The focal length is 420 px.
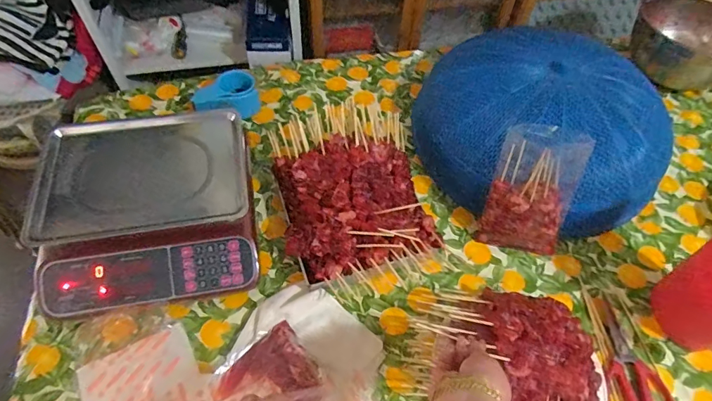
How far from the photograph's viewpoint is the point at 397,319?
696mm

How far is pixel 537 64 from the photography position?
78.4 centimetres

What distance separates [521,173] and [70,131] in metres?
0.758

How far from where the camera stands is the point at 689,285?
65.6 centimetres

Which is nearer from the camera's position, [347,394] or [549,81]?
[347,394]

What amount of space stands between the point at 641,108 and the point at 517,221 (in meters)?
0.338

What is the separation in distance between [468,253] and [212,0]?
35.81 inches

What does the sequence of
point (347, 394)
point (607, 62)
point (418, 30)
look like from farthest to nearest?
point (418, 30) → point (607, 62) → point (347, 394)

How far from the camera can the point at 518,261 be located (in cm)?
76.3

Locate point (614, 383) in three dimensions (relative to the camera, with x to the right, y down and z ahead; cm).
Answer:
(39.2, 27.7, 64.3)

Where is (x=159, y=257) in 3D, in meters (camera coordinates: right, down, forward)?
(-0.305, 0.088, 0.659)

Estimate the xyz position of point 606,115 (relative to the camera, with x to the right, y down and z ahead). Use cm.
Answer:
(43.9, -15.0, 74.4)

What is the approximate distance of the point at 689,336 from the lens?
658 mm

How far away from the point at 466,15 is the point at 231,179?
0.901m

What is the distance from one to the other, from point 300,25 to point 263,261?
2.210ft

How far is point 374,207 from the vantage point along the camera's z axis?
2.210ft

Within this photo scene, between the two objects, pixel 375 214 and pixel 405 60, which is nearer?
pixel 375 214

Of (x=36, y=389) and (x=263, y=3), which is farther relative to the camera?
(x=263, y=3)

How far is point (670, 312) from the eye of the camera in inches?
27.06

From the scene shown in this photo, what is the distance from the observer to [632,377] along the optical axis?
64.5cm

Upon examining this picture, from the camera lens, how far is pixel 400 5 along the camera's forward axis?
1156 millimetres

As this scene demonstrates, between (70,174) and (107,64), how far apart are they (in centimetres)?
54.1

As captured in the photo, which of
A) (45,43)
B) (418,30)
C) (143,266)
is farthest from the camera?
(418,30)
